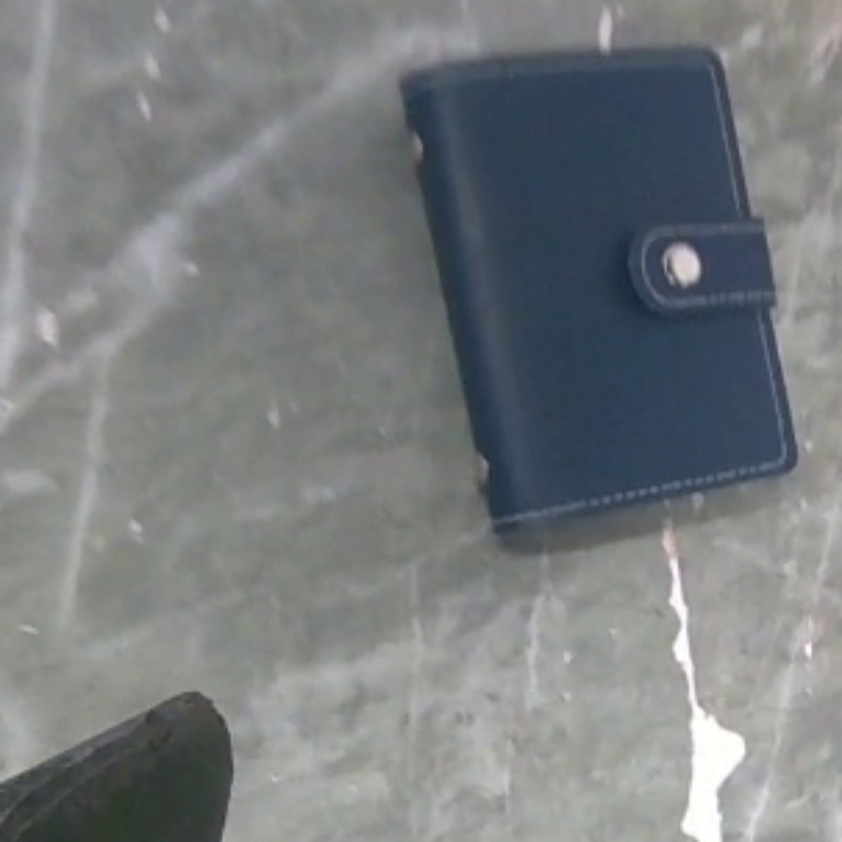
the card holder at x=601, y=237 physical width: 7.8 cm
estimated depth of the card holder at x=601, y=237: 27.4 cm
